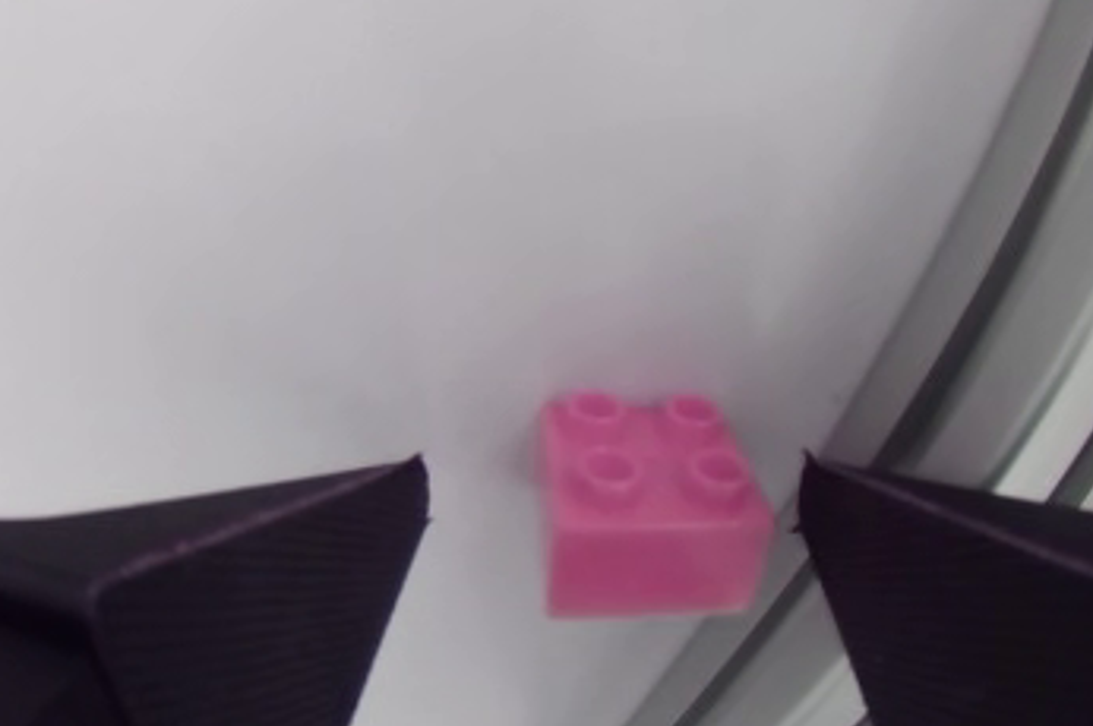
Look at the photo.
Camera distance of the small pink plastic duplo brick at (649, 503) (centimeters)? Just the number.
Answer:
9.6
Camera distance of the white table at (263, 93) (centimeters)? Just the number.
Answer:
9.3
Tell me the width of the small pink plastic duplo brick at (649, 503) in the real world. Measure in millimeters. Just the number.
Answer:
31
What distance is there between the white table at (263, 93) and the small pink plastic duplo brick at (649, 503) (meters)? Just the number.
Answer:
0.081
